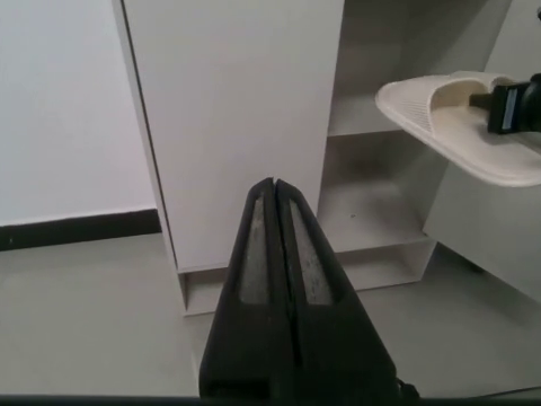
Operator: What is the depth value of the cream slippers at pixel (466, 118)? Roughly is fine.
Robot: 43 centimeters
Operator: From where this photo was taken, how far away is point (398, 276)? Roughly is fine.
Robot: 86 centimeters
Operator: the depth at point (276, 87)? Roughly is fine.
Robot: 51 centimeters
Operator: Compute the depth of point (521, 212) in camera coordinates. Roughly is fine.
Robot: 61 centimeters
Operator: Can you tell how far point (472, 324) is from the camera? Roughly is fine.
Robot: 79 centimeters
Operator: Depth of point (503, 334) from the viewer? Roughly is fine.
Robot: 77 centimeters
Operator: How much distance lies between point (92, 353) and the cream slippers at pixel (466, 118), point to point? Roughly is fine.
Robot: 75 centimeters
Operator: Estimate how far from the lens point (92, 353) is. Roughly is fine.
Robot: 70 centimeters
